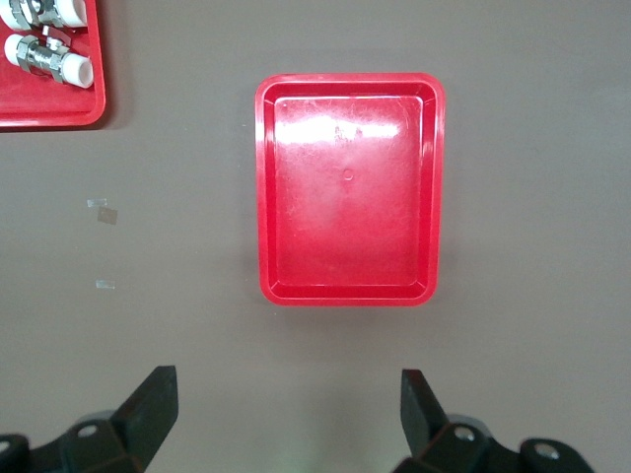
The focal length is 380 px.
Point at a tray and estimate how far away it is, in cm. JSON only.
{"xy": [349, 143], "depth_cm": 56.1}
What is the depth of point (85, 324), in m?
0.62
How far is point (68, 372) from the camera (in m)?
0.64
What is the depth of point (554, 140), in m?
0.55
